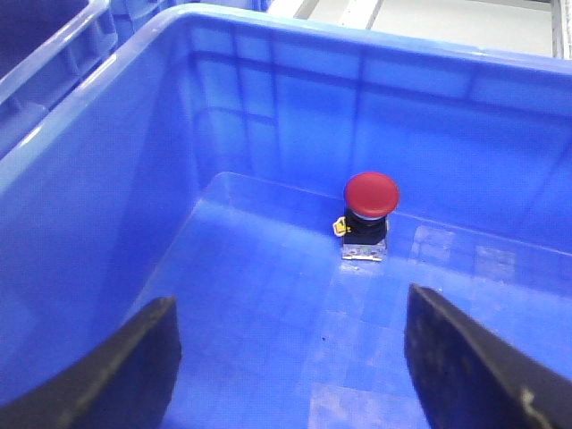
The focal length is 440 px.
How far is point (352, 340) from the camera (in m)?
0.32
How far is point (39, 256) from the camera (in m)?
0.24
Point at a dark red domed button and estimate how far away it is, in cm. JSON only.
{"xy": [370, 194], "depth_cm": 31.0}
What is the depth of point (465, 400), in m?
0.08
